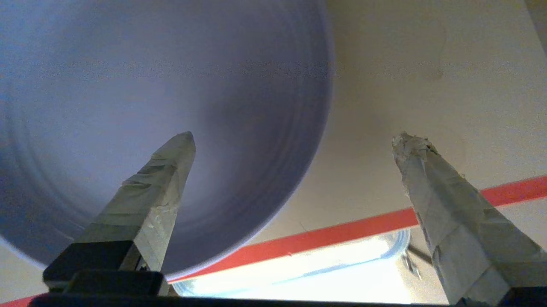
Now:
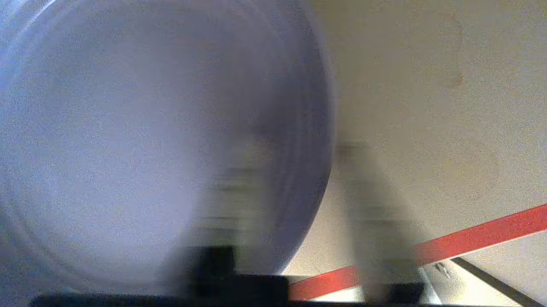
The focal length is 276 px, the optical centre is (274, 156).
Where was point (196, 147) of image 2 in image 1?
[206, 111]
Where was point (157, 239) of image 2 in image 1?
hidden
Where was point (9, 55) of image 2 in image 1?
[40, 10]
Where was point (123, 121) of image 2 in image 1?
[140, 82]
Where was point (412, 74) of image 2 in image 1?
[401, 66]
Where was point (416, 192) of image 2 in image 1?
[395, 165]
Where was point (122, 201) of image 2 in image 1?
[132, 153]
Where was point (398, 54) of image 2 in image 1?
[391, 47]
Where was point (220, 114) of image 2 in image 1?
[230, 83]
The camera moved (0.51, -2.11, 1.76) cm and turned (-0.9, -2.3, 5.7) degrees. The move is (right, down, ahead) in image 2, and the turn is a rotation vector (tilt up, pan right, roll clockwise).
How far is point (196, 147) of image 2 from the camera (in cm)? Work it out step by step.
In image 1: (206, 111)
Lens distortion: small
With the camera's turn undone = (206, 111) rotated by (0.9, 2.3, -5.7) degrees = (213, 113)
Shift in y = 113 - 147 = -34 px
Pixels from centre = 113 - 156 = -43 px
Depth = (focal length × move down - pixels from centre × move ahead) / shift = (276 × (-2.11) - (-43) × 1.76) / (-34) = (-582.36 - (-75.68)) / (-34) = -506.68 / (-34) = 14.9 cm
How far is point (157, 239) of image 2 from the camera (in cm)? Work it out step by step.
In image 1: hidden, so can't triangulate
Depth ≈ 15.0 cm
